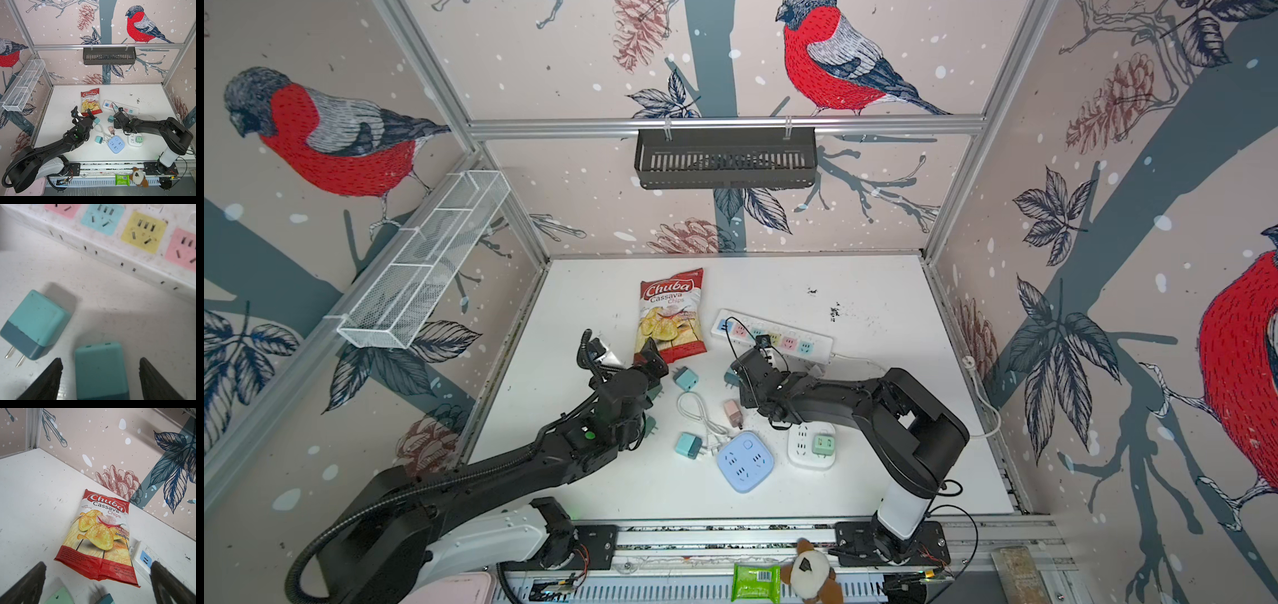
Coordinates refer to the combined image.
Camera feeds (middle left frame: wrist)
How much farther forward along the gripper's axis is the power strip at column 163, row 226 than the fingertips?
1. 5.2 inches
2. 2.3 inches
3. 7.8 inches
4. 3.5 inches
2. 2.3 inches
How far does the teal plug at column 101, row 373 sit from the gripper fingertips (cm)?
0.9 centimetres
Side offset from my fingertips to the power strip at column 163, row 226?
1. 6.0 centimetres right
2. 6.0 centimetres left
1. 6.0 centimetres right
